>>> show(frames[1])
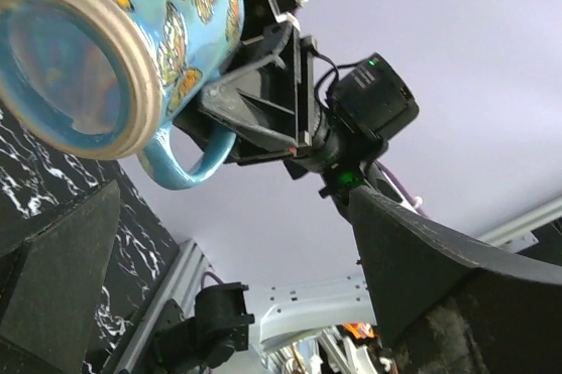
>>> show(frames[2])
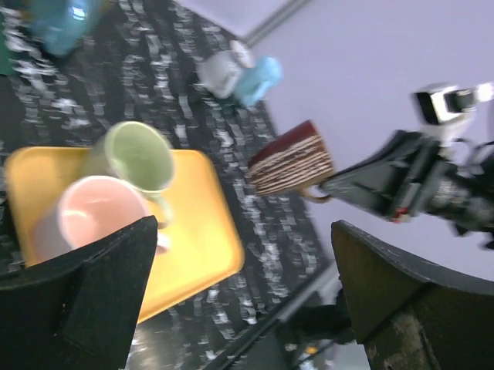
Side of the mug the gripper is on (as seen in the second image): left
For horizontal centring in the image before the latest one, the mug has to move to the right.
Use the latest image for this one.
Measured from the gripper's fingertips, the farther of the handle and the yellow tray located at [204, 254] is the yellow tray.
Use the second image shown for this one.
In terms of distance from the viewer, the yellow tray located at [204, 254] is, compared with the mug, farther.
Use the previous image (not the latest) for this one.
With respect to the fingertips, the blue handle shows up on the left side of the frame.
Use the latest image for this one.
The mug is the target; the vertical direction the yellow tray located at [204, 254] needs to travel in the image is up.
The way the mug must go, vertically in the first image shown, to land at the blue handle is down.
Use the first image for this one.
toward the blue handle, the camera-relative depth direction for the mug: farther
